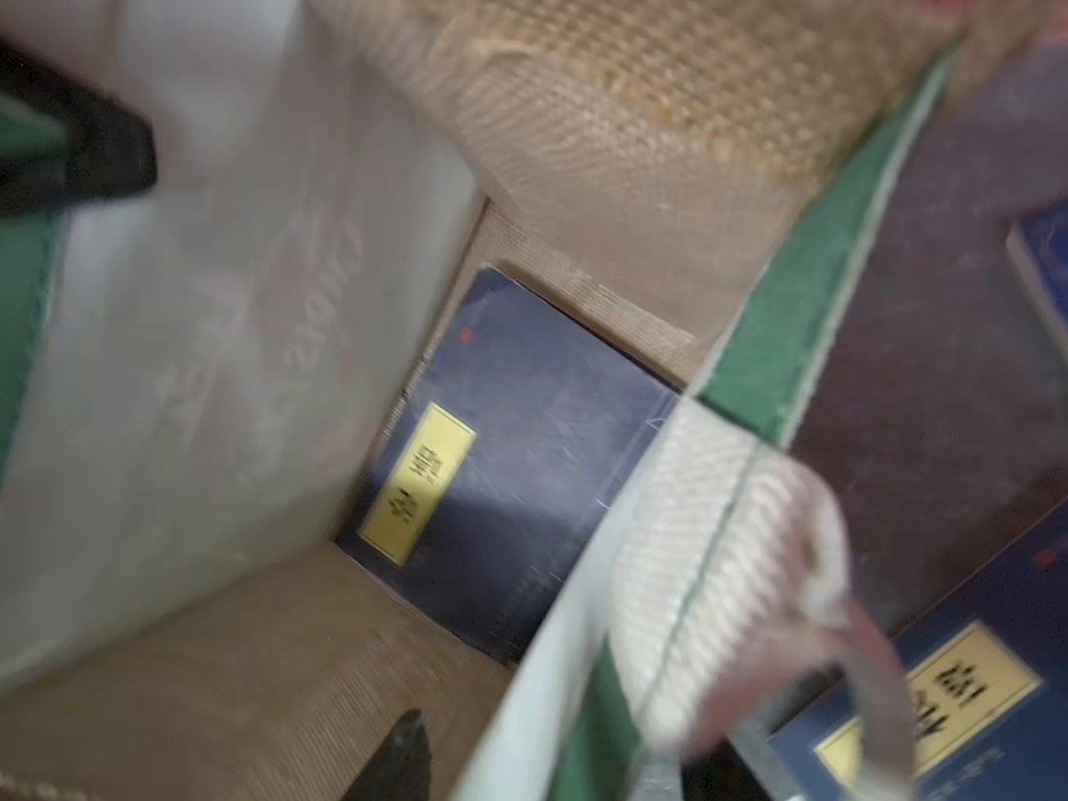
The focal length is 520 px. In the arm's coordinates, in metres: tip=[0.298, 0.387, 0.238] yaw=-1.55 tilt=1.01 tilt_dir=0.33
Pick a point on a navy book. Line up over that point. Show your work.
Navy book: pixel (520, 471)
Where the gripper would land: (730, 742)
Offset right in the picture ≈ -0.076 m
Offset up in the picture ≈ 0.121 m
Picture right, in the arm's axes = (cos(yaw), sin(yaw)) = (cos(-1.55), sin(-1.55)) = (0.021, -1.000)
Picture up, in the arm's axes = (-sin(yaw), cos(yaw)) = (1.000, 0.021)
Move = offset right × picture right + offset up × picture up = -0.076 × (0.021, -1.000) + 0.121 × (1.000, 0.021) = (0.119, 0.079) m
Target = tip + move = (0.298, 0.387) + (0.119, 0.079) = (0.417, 0.466) m
Distance to move = √(0.119² + 0.079²) = 0.143 m
Lined up before the move (within 0.02 m)? 0.143 ≥ 0.02, so no
